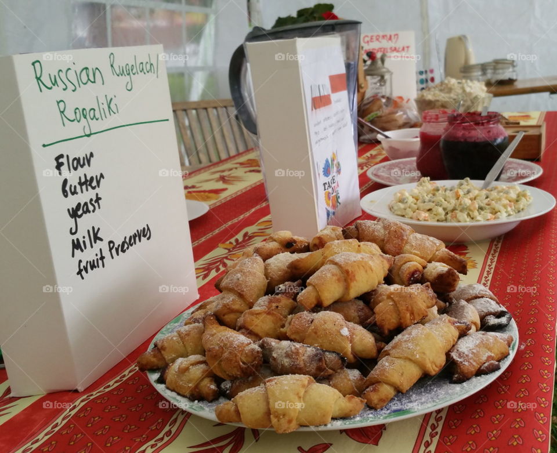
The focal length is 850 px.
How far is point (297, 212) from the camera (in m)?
1.06
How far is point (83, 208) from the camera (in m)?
0.80
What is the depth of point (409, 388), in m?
0.72
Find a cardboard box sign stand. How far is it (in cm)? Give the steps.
Location: (306, 132)
Edges: (292, 40), (318, 229)
Size in the image = sqrt((318 - 292)^2 + (229 - 40)^2) = 191 px
True size: about 23.5 cm
Distance from the camera = focal length * true size / size in the image = 850 * 23.5 / 191 = 104.6 cm
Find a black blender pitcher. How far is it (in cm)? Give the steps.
Location: (289, 33)
Edges: (230, 85), (359, 42)
Size in the image = sqrt((359 - 230)^2 + (85 - 42)^2) = 136 px
True size: about 19.4 cm
Distance from the camera = focal length * true size / size in the image = 850 * 19.4 / 136 = 121.2 cm
